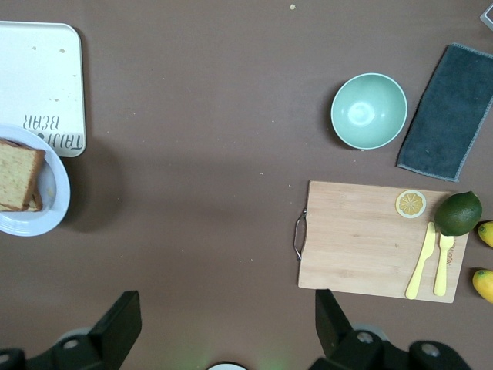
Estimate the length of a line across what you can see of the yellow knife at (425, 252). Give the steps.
Physical size ≈ 16.3 cm
Edges: (410, 299), (434, 226)
Size in the image = sqrt((434 - 410)^2 + (299 - 226)^2) = 77 px
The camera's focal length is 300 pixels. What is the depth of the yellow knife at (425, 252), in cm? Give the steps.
Depth = focal length * physical size / size in the image = 300 * 16.3 / 77 = 63.5 cm
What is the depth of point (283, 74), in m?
0.578
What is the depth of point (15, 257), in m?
0.707
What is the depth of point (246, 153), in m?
0.613
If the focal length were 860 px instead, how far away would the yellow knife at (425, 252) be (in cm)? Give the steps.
Depth = focal length * physical size / size in the image = 860 * 16.3 / 77 = 182.1 cm
